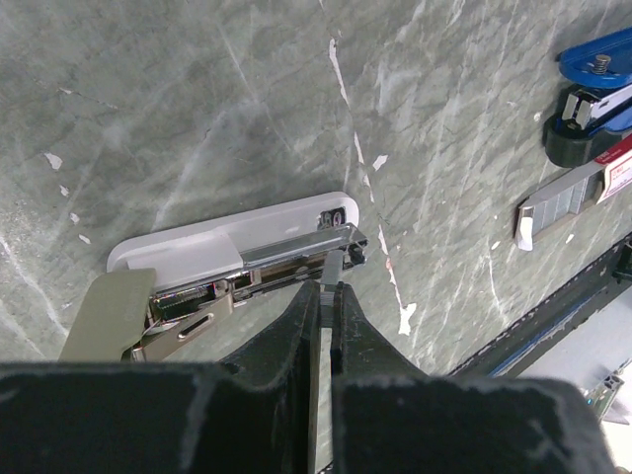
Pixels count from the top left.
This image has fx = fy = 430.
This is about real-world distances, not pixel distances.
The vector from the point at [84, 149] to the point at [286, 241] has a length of 7.7 cm.
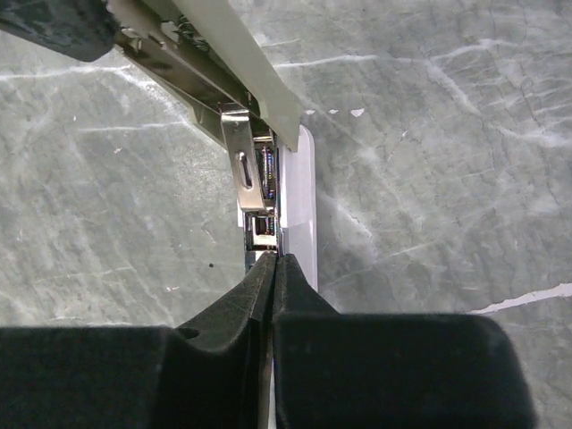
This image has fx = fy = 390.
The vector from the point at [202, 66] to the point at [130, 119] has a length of 10.7 cm.
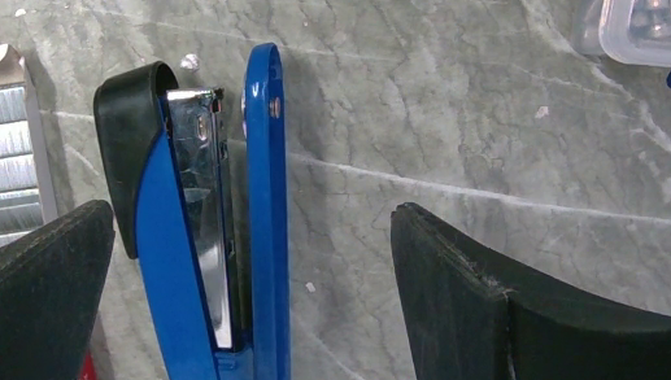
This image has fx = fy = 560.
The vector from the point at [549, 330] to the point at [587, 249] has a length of 16.9 cm.
